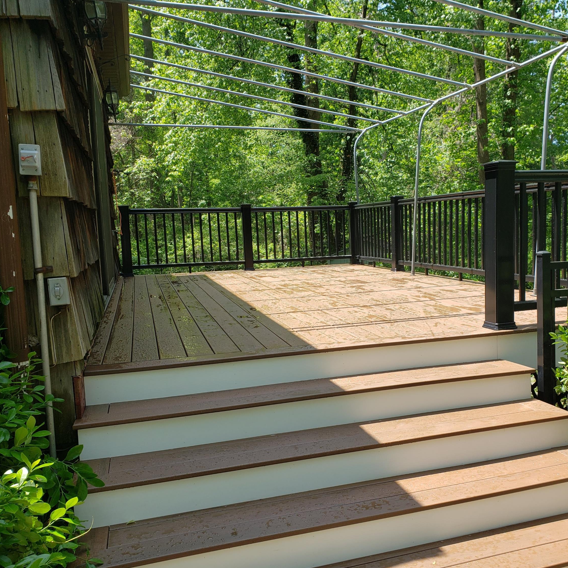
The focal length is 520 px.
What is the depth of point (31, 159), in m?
2.053
